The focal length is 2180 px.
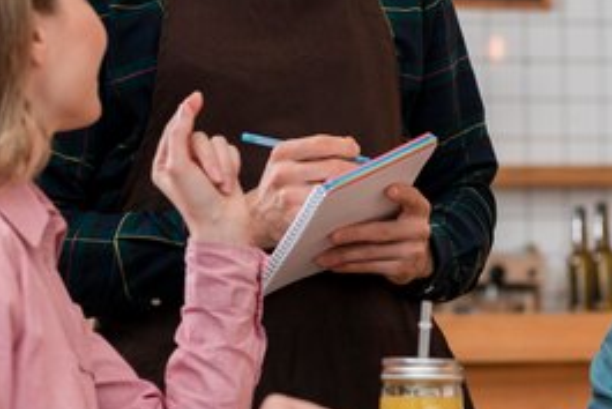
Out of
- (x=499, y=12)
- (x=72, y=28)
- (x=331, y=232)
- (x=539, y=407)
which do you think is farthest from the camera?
(x=499, y=12)

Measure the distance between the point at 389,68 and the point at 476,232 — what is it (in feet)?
0.68

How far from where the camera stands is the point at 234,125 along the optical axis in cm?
234

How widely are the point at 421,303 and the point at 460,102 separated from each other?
12.8 inches

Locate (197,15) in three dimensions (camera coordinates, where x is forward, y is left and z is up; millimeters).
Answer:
(2336, 116, 202)

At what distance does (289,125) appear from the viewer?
7.71 ft

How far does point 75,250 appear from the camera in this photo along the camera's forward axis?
7.37 feet

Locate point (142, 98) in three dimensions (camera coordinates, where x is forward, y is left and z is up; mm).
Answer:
(2324, 174, 113)

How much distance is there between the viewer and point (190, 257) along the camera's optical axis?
2008 mm

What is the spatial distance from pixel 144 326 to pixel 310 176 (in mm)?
311

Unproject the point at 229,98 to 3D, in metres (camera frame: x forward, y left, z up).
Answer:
(2.34, 0.08, 0.11)

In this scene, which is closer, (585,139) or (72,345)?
(72,345)

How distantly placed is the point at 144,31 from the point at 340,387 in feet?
1.42

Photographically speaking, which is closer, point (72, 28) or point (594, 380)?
point (72, 28)

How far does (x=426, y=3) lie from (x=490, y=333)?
1703mm

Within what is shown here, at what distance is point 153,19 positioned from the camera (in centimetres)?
234

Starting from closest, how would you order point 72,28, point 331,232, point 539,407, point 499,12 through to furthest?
point 72,28, point 331,232, point 539,407, point 499,12

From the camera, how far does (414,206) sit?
88.1 inches

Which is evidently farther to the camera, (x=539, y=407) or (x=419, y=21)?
(x=539, y=407)

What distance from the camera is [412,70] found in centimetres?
247

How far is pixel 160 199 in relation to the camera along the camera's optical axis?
90.6 inches

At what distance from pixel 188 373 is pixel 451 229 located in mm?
468

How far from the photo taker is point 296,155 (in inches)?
82.9
